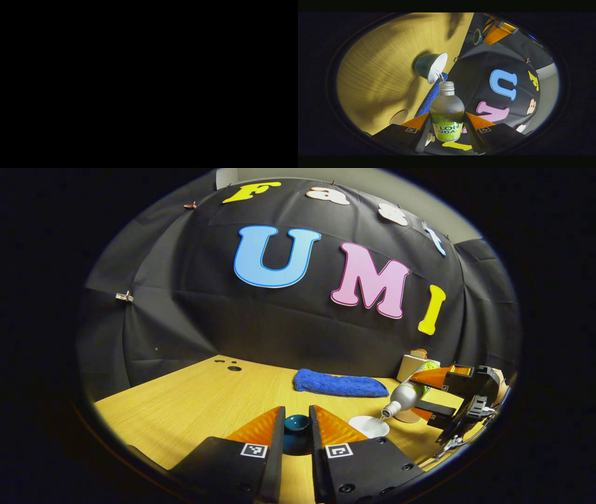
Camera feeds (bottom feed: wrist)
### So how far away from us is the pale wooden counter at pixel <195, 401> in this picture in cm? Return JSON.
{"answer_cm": 23.5}

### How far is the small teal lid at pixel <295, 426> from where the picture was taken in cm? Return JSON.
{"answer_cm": 11.1}

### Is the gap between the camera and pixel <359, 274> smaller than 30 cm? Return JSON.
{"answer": false}

